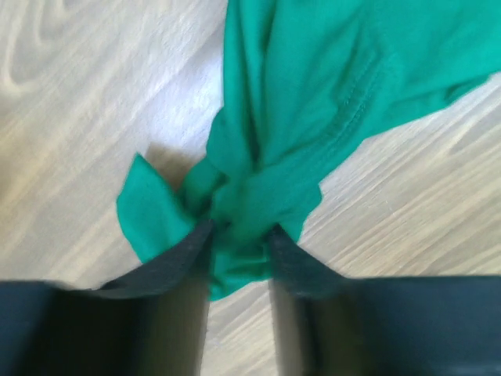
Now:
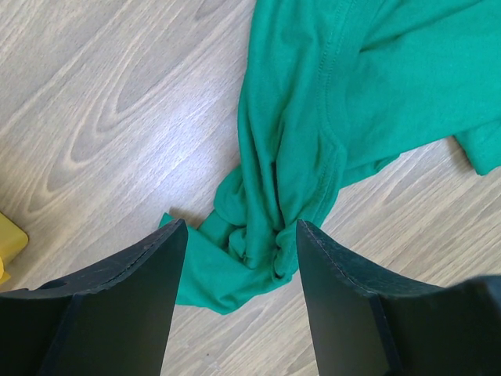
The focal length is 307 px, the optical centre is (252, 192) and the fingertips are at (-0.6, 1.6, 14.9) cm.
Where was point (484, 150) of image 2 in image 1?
out of view
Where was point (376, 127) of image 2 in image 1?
[463, 28]
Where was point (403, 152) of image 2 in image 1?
[494, 73]
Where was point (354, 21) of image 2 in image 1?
out of view
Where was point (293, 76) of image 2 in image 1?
out of view
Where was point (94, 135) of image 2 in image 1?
[37, 42]
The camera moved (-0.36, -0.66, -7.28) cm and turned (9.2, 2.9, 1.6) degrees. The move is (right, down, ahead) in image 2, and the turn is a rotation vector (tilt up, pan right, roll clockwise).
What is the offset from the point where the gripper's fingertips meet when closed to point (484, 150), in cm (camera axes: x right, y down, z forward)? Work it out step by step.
In image 1: out of view, so can't triangulate
Estimated depth ≈ 24.1 cm
Right of the camera ≈ 18.4 cm
Down from the camera ≈ -3.3 cm
Offset = (right, down, depth) − fingertips = (18.4, -3.3, 24.1) − (-0.6, 1.6, 14.9) = (19.0, -4.9, 9.2) cm
Is that point where the fingertips would close? no
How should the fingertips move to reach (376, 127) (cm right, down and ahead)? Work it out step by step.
In image 1: (463, 28)
Lens distortion: small
Corrected for the turn = (463, 28) rotated by (-9.2, -2.9, -1.6) degrees = (424, 86)
Parallax in x = 424 − 376 = 48 px
Pixels from centre = 424 − 252 = 172 px
Depth = (focal length × move right − pixels from centre × move ahead) ÷ parallax = (307 × (-0.36) − 172 × (-7.28)) ÷ 48 = (-110.52 − (-1252.16)) ÷ 48 = 1141.64 ÷ 48 = 23.8 cm
Right of the camera = (x − centre x) × depth ÷ focal length = (376 − 252) × 23.8 ÷ 307 = 9.6 cm
Down from the camera = (y − centre y) × depth ÷ focal length = (127 − 192) × 23.8 ÷ 307 = -5.0 cm
Offset = (right, down, depth) − fingertips = (9.6, -5.0, 23.8) − (-0.6, 1.6, 14.9) = (10.2, -6.6, 8.9) cm
Is that point where the fingertips would close? no
